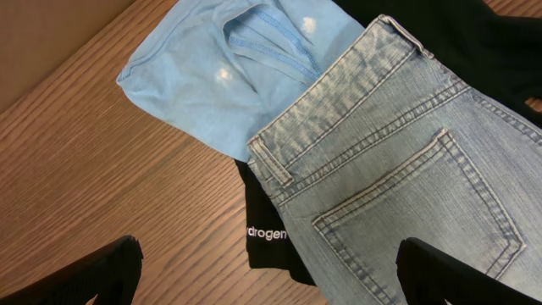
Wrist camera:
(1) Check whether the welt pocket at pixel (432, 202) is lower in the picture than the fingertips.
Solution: no
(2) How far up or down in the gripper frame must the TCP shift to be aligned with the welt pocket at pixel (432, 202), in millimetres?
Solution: down by 58 mm
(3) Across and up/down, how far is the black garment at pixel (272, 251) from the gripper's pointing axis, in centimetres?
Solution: right by 0.3 cm, then down by 12.2 cm
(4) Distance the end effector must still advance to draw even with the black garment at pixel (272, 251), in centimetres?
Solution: ~12.5 cm
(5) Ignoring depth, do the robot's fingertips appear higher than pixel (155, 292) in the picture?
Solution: yes
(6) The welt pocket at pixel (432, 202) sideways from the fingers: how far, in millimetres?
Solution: right by 131 mm
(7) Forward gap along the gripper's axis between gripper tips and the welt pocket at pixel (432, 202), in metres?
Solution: ~0.112 m
